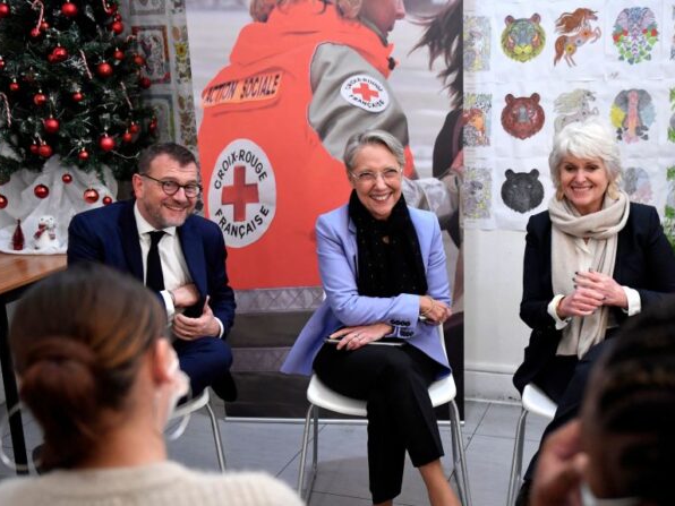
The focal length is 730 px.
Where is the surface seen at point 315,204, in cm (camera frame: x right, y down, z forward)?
(-9, -20, 304)

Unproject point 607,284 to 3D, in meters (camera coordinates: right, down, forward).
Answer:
(0.81, 0.10, 2.16)

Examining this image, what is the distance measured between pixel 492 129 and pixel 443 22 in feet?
1.78

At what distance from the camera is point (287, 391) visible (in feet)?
10.6

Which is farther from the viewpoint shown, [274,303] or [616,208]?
[274,303]

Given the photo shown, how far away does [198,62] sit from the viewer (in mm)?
3076

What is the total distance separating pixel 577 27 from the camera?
2.95 meters

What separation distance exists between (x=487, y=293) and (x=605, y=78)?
1062 mm

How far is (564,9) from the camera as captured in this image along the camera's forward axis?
2964 millimetres

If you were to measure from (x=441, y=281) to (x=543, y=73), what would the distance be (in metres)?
1.12

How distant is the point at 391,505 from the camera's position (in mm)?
2326

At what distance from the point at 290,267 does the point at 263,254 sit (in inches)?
5.1

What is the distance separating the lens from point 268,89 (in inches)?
119

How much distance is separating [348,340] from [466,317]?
1189 mm

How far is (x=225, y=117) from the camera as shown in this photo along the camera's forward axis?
10.1 ft

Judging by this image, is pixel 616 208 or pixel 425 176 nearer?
pixel 616 208

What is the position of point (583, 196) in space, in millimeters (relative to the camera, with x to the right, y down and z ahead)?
(784, -181, 2288)

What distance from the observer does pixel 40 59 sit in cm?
309

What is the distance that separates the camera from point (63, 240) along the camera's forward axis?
3317mm

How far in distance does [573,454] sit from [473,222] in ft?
8.31
